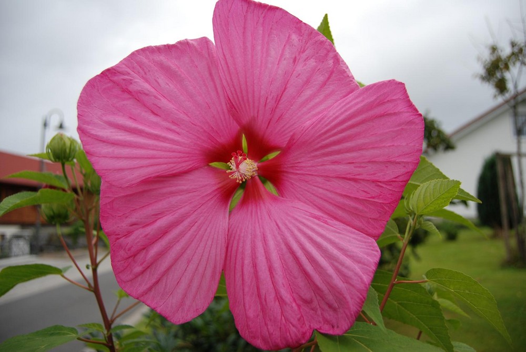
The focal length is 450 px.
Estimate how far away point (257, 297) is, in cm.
27.2
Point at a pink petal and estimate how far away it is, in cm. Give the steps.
Pixel: (157, 113)
Opposite edges: (84, 145), (221, 87)
Size in the image = √((221 − 84)² + (145 − 87)²) = 149 px
True size ≈ 9.3 cm
Distance = focal length × true size ÷ size in the image = 450 × 9.3 ÷ 149 = 28.1 cm
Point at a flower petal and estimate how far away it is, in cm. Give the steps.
Pixel: (353, 158)
Opposite edges: (296, 199), (416, 109)
Size in the image = √((416 − 296)² + (199 − 109)²) = 150 px
True size ≈ 9.2 cm
Distance = focal length × true size ÷ size in the image = 450 × 9.2 ÷ 150 = 27.6 cm
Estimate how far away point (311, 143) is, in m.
0.29
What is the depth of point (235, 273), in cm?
28.6
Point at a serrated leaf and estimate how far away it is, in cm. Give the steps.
Pixel: (470, 295)
Opposite edges: (431, 269), (510, 338)
Size in the image = √((510 − 431)² + (338 − 269)²) = 105 px
True size ≈ 8.0 cm
Distance = focal length × true size ÷ size in the image = 450 × 8.0 ÷ 105 = 34.3 cm
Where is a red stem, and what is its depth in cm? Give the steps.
Pixel: (400, 261)
Opposite edges: (381, 311), (415, 215)
Size in the image = √((415 − 381)² + (311 − 215)²) = 102 px
True size ≈ 7.8 cm
Distance = focal length × true size ÷ size in the image = 450 × 7.8 ÷ 102 = 34.4 cm
